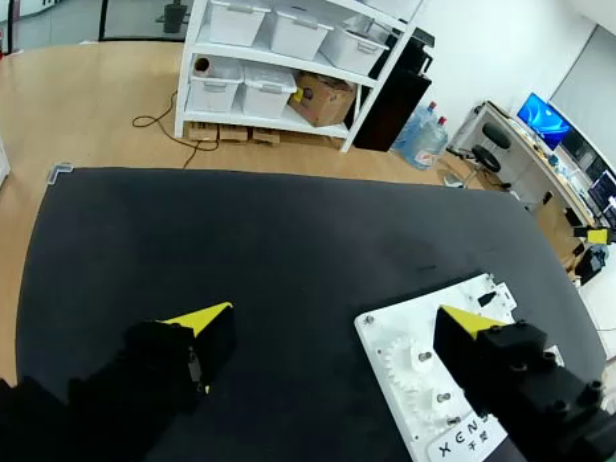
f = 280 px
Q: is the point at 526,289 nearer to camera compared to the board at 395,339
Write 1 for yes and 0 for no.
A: 0
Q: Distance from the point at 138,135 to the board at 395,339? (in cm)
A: Roughly 153 cm.
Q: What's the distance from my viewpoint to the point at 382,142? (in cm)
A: Roughly 191 cm.
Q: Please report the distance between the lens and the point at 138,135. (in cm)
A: Roughly 125 cm.
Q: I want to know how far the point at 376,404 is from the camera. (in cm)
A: Roughly 24 cm.
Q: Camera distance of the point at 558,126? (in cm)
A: Roughly 185 cm.
